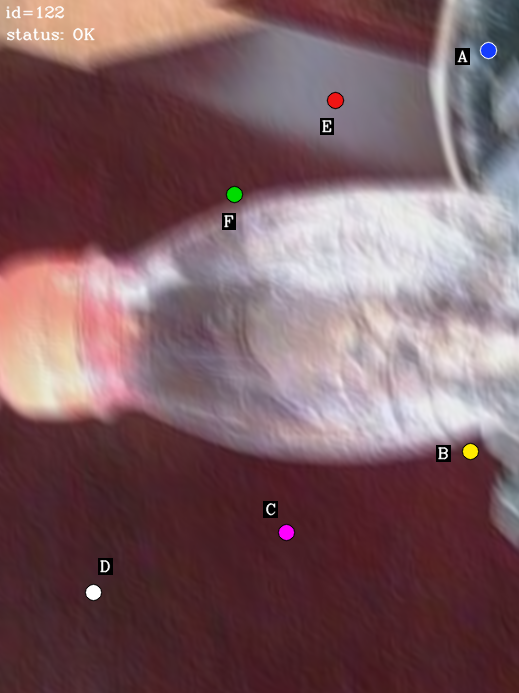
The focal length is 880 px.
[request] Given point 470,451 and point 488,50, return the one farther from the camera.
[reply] point 470,451
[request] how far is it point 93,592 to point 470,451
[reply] approx. 15.6 inches
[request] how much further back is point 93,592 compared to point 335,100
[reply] approx. 6.4 inches
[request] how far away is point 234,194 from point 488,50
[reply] approx. 13.4 inches
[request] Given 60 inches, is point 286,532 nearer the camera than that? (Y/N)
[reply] Y
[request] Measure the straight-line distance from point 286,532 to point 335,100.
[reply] approx. 12.3 inches
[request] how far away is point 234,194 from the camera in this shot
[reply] approx. 26.8 inches
